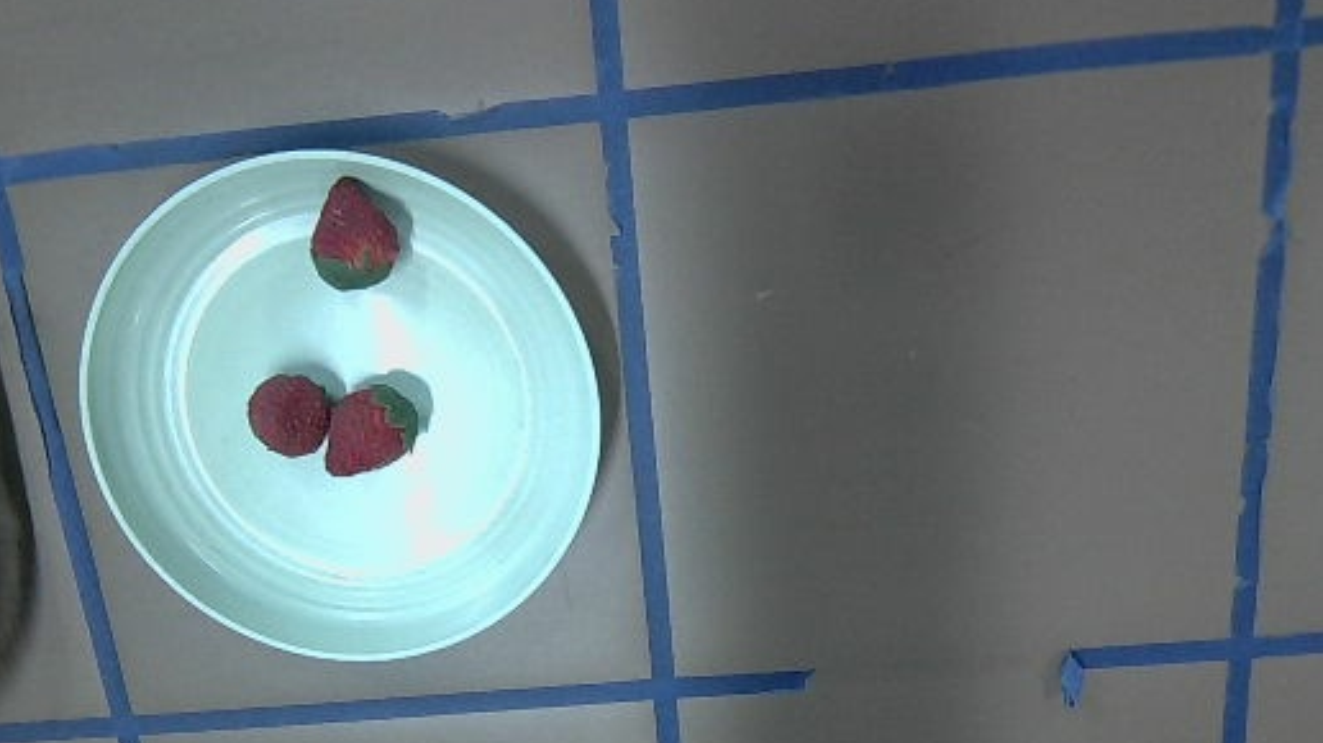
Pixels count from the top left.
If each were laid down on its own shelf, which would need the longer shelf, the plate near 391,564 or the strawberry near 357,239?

The plate.

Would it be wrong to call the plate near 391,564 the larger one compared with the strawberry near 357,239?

No.

